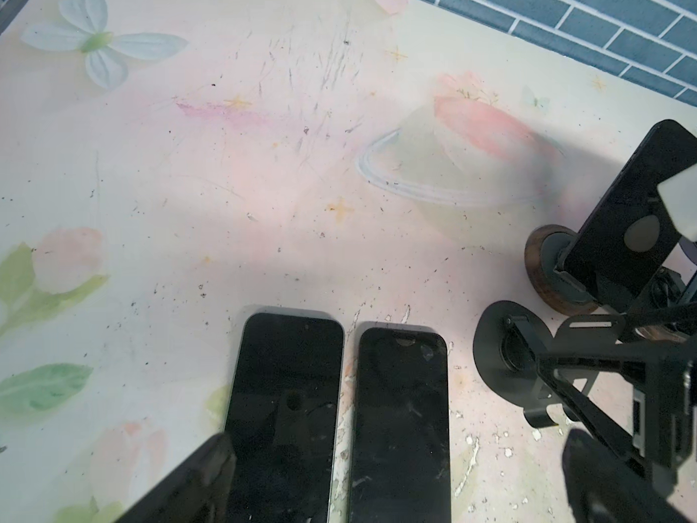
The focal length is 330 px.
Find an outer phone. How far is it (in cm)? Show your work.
Location: (400, 482)
Edges: (354, 425), (448, 425)
Span in the image = 448 − 354 = 94 px
Actual span ≈ 7.1 cm
Distance = focal length × actual span ÷ span in the image = 330 × 7.1 ÷ 94 = 24.9 cm
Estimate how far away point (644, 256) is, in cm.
28.2
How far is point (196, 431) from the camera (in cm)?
21.5
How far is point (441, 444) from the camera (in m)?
0.246
